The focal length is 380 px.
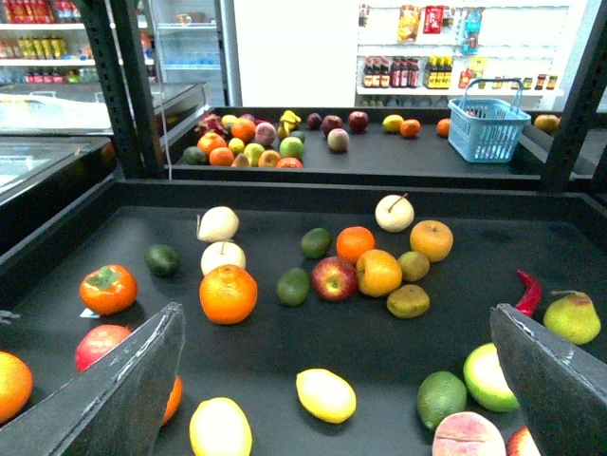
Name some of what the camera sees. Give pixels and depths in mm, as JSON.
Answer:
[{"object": "red chili", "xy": [528, 292], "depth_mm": 699}, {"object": "blue basket", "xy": [488, 128], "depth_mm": 1486}, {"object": "shelf", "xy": [531, 257], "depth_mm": 832}, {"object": "bright yellow oval lemon", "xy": [324, 395], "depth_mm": 492}]

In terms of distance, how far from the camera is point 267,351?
0.600m

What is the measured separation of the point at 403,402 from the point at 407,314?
0.166m

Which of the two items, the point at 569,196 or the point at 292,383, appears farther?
the point at 569,196

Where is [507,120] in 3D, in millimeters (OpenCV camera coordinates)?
(794, -437, 1458)

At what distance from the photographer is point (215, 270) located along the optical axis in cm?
64.3

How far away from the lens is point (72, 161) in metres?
0.938

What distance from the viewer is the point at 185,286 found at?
742 millimetres

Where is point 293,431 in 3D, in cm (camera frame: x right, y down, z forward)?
(-1.3, 25.9, 49.0)

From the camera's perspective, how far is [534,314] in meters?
0.675

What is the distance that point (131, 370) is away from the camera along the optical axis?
7.4 centimetres

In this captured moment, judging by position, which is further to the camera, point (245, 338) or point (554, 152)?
point (554, 152)

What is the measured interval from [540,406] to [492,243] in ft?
2.918

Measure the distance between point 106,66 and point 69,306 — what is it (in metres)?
0.544

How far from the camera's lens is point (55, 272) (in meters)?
0.786

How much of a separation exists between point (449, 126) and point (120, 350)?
6.531 feet

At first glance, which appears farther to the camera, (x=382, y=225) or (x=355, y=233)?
(x=382, y=225)

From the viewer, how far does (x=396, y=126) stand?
1.952m
